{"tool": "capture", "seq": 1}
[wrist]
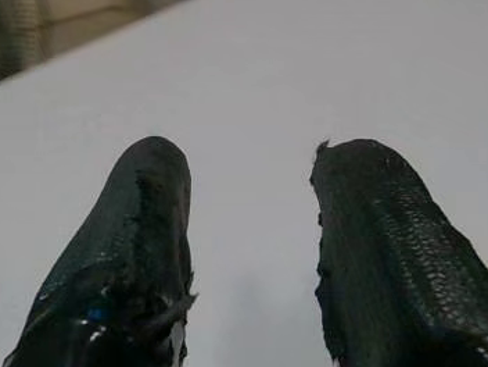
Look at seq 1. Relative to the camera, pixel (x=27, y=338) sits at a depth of six centimetres.
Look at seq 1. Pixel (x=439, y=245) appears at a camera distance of seven centimetres.
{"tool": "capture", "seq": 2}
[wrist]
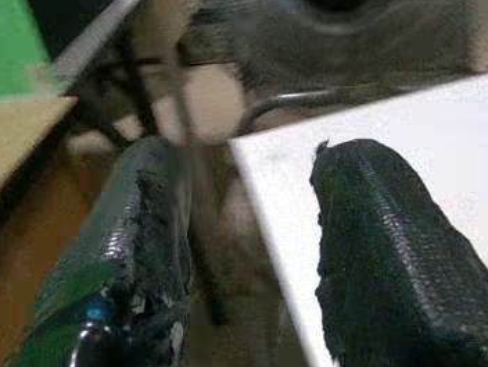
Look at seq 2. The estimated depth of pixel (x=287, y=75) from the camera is seventy-eight centimetres.
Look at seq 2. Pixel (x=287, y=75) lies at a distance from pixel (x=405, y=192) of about seventy-two centimetres.
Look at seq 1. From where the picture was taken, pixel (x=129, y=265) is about six centimetres away.
